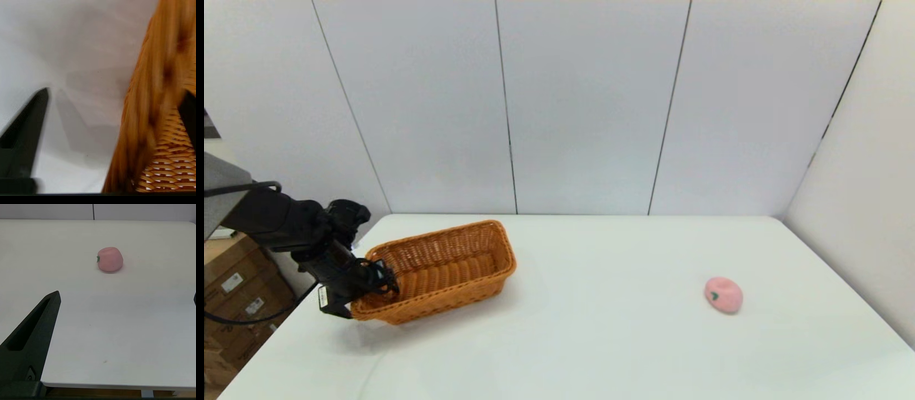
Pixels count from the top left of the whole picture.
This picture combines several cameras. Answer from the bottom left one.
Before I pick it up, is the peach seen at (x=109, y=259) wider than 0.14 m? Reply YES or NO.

NO.

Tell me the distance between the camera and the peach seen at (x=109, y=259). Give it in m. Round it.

0.40 m.

